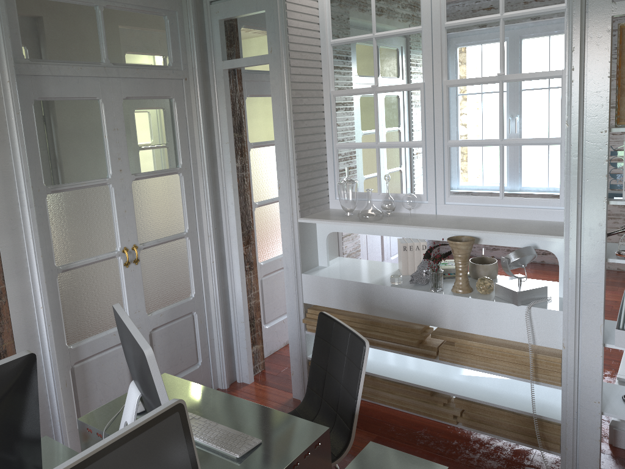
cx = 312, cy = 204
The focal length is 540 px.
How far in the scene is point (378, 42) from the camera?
3.17 metres

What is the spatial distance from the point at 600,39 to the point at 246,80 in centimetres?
233

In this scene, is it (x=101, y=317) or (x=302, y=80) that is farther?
(x=302, y=80)

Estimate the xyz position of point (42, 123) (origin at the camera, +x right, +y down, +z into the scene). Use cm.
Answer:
(-133, -40, 267)

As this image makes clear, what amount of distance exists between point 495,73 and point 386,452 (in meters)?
1.97

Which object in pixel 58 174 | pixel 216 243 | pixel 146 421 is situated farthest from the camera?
pixel 216 243

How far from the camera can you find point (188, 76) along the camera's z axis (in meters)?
3.39

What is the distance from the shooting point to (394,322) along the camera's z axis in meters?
3.07

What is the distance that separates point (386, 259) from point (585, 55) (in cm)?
370

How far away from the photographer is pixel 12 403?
1456 millimetres

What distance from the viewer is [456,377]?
120 inches

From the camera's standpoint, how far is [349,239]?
5001 mm

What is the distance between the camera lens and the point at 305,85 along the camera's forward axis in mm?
3251

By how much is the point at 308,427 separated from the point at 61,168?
1813mm

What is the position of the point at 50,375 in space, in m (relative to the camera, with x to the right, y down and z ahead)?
(-1.30, 0.85, 2.68)

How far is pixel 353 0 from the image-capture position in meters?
3.21

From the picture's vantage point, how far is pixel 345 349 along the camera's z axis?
89.5 inches

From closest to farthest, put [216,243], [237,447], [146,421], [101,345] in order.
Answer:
[146,421]
[237,447]
[101,345]
[216,243]

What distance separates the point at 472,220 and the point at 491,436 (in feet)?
3.68

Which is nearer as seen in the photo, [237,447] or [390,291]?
[237,447]

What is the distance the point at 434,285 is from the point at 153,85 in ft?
6.46

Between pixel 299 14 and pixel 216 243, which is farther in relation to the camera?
pixel 216 243

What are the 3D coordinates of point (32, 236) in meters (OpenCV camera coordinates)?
(-1.33, 0.15, 2.57)
